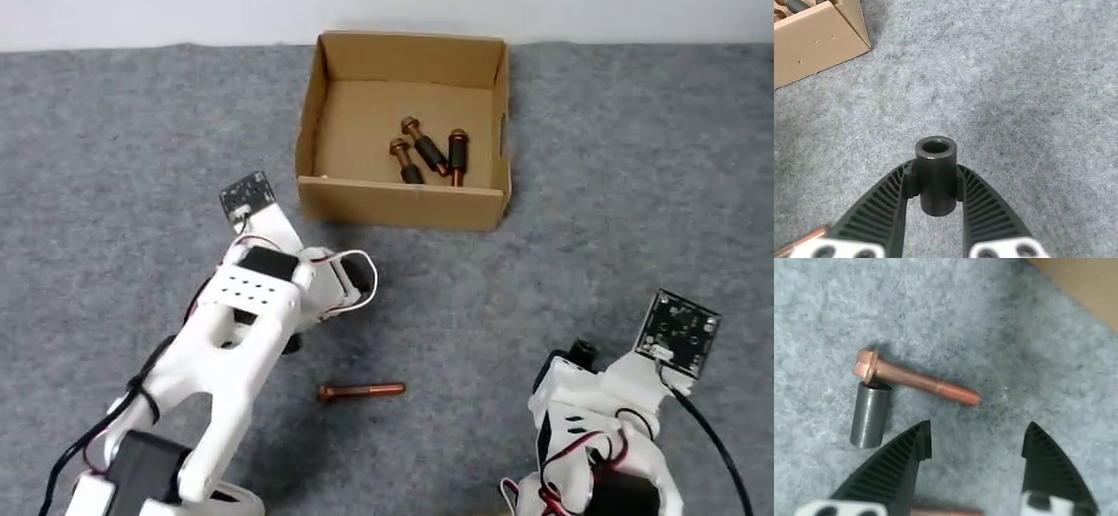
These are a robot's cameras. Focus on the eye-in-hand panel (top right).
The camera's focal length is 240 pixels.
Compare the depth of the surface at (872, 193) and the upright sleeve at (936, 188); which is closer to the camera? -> the surface at (872, 193)
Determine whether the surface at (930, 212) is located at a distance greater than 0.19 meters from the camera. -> nope
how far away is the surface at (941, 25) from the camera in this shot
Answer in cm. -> approximately 25.7 centimeters
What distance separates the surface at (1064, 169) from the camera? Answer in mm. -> approximately 200 millimeters
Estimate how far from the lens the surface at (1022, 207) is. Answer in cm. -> approximately 19.7 centimeters
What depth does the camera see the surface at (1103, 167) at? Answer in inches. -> approximately 7.7 inches
